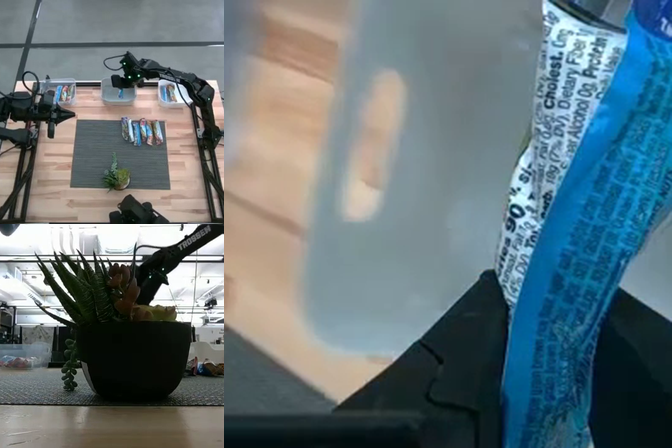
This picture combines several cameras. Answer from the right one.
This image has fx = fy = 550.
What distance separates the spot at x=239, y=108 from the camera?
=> 33.5 centimetres or so.
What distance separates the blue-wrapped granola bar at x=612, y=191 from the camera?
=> 7.7 centimetres or so.
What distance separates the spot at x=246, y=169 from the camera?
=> 33.7 centimetres or so.
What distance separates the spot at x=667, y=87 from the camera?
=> 7.6 centimetres or so.
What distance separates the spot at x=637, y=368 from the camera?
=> 7.1 centimetres or so.
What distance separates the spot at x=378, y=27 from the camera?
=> 18.2 centimetres or so.
